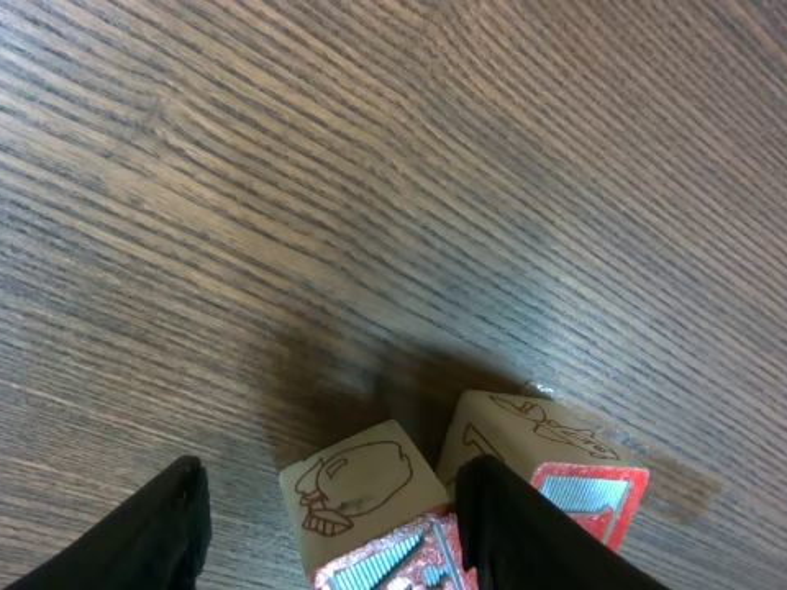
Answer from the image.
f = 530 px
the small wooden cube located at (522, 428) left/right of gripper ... right
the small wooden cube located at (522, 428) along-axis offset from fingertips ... 0.018 m
